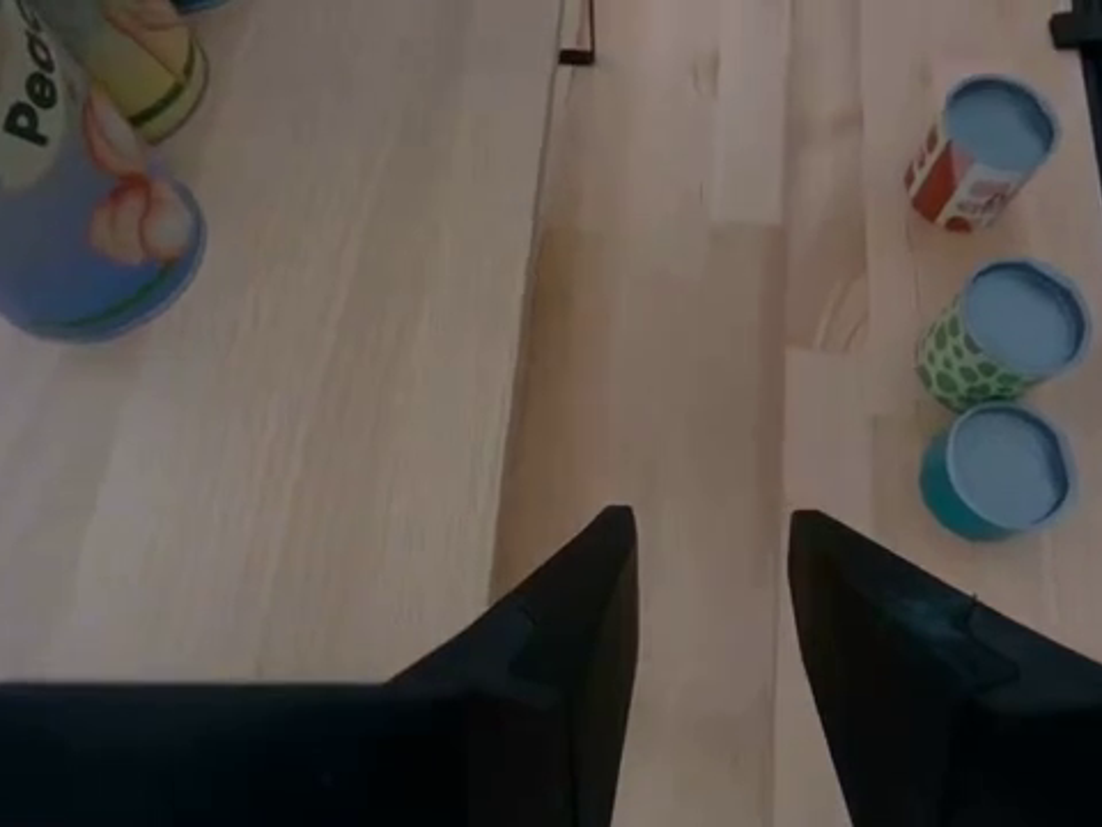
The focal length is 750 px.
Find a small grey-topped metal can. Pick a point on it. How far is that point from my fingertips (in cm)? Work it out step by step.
Where the fingertips would meet: at (726, 550), depth ≈ 11.0 cm
Small grey-topped metal can: at (1006, 341), depth ≈ 35.5 cm
Forward = object depth - fingertip depth = 35.5 - 11.0 = 24.5 cm
Right of the fingertips ≈ 15.8 cm
Down from the fingertips ≈ -5.7 cm
Distance = √(forward² + right² + down²) = √(24.5² + 15.8² + (-5.7)²) = 29.7 cm
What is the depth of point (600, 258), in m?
0.416
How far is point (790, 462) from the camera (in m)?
0.381
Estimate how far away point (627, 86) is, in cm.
46.1
